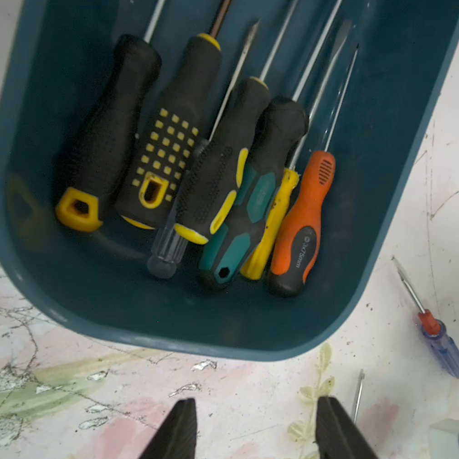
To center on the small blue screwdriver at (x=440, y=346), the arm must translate right.
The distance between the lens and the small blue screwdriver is 29.2 centimetres.
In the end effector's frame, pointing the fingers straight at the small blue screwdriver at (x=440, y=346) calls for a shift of 17.5 centimetres to the right and 12.6 centimetres down.
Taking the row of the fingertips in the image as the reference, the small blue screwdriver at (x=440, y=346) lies above it.
